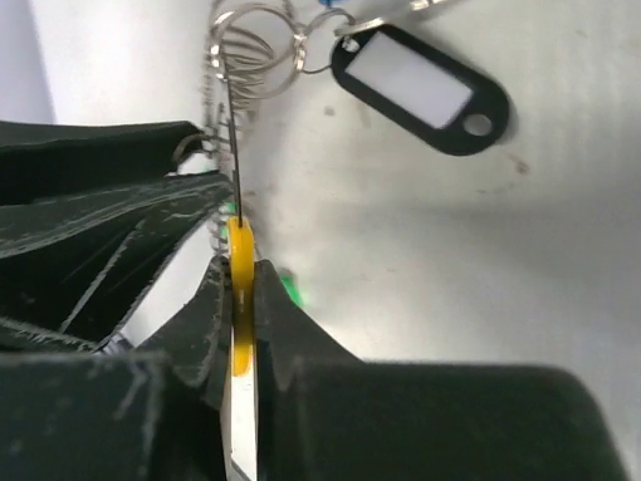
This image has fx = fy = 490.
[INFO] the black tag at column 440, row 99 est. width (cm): 2.3
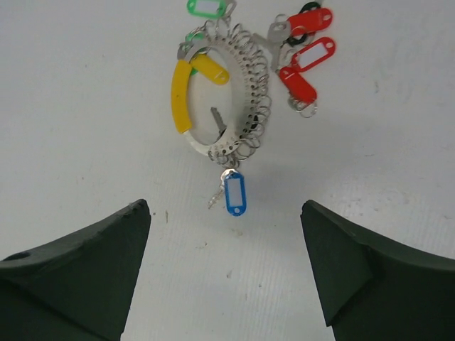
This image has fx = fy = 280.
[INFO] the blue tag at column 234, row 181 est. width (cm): 2.1
